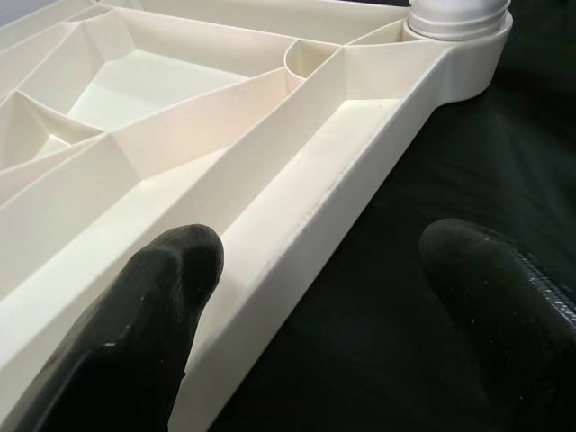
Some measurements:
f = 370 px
How far does pixel [257, 96] lie from the point of view of this shot?
196 mm
How far does pixel [24, 136] lie from the point of view of this shot?
204 mm
How far does pixel [414, 157] lie from the point of view of this shot?
183 mm
How far does pixel [503, 111] lie from the point of view of this shot?
194 mm
How far does pixel [39, 121] lie from the point of view of this shot?
209 mm
